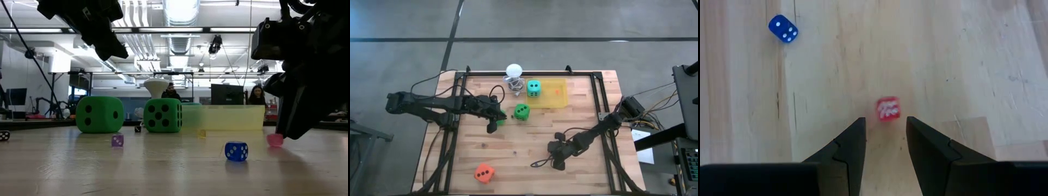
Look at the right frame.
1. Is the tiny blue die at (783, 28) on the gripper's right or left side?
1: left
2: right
1: left
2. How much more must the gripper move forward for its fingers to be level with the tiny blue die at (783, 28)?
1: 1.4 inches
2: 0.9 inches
1: 1.4 inches
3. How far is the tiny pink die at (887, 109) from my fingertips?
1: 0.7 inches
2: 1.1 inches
1: 0.7 inches
